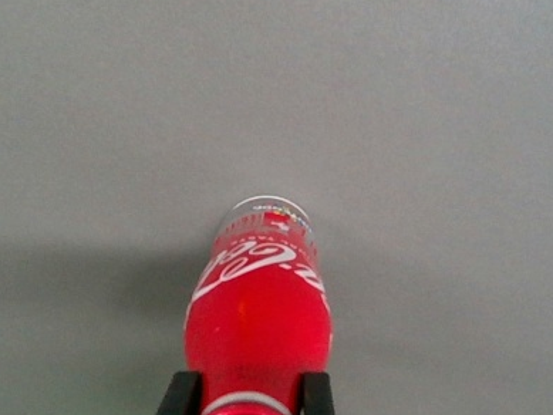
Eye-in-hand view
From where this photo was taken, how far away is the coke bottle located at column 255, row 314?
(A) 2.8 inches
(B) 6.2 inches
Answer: (B) 6.2 inches
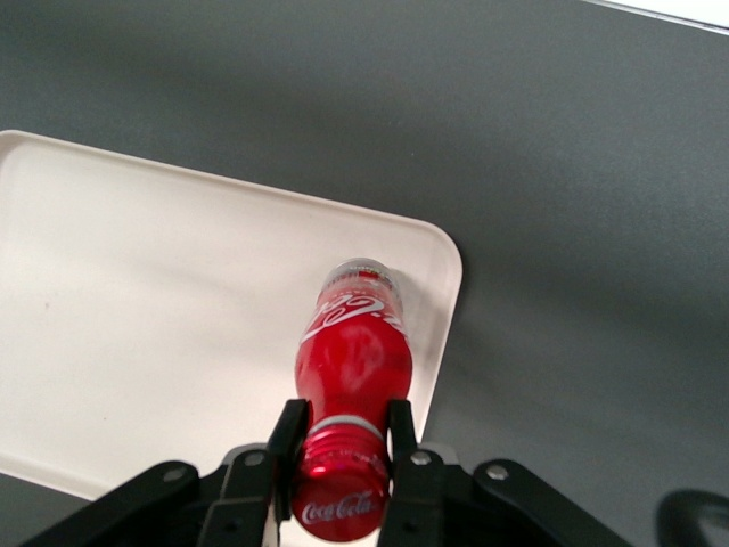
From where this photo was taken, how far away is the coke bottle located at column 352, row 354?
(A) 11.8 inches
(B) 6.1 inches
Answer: (B) 6.1 inches
